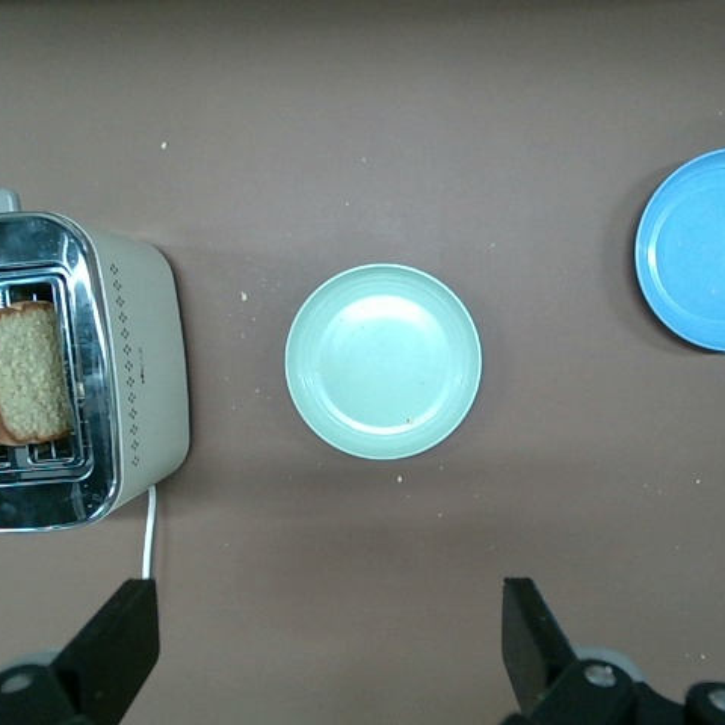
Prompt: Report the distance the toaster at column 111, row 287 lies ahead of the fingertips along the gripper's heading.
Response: Around 30.9 cm to go.

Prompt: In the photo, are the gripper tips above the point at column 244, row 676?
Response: Yes.

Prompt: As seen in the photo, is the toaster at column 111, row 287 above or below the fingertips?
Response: The toaster at column 111, row 287 appears above the fingertips in the photo.

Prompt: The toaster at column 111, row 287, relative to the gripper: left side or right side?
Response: Easy: left.

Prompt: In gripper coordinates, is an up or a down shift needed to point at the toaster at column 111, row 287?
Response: Go up.

